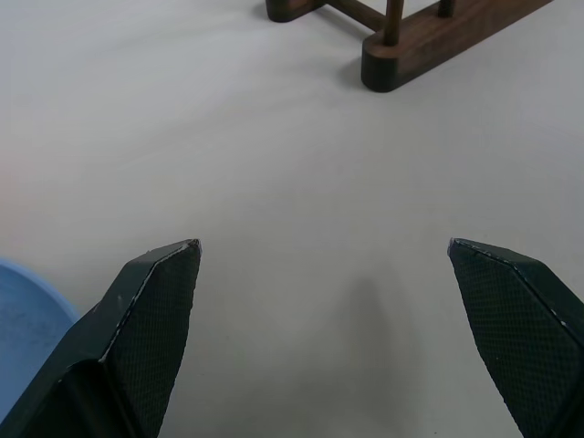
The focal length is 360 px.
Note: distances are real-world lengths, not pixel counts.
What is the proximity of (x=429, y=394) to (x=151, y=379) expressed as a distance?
0.248 feet

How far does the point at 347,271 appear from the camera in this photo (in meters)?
0.13

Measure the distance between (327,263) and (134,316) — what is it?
0.08m

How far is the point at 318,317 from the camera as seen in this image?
0.390 ft

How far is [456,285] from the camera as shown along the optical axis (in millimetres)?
117

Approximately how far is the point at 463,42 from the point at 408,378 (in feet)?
0.57

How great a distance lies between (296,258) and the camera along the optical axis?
0.13 m

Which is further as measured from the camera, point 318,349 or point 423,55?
point 423,55

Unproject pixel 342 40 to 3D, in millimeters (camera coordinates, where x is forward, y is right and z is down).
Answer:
(209, 30, -105)

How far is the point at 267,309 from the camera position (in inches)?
4.73

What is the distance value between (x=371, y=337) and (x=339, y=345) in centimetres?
1.0

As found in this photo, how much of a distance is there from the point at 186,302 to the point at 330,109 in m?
0.12

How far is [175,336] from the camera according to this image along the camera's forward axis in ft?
0.26

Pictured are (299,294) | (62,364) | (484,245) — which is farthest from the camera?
(299,294)

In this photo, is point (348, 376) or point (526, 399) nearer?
point (526, 399)

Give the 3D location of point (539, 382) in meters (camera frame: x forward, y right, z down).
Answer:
(0.065, 0.045, 0.030)

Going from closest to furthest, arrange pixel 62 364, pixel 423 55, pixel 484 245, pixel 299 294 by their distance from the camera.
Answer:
1. pixel 62 364
2. pixel 484 245
3. pixel 299 294
4. pixel 423 55

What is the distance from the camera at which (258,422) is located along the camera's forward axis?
0.10 metres

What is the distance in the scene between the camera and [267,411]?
10.1cm

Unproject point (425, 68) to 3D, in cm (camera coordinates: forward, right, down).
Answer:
(18.4, 6.9, -7.8)

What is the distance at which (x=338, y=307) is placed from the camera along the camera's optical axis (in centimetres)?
12.0

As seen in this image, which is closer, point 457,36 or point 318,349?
point 318,349

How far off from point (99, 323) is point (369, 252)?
9.2cm
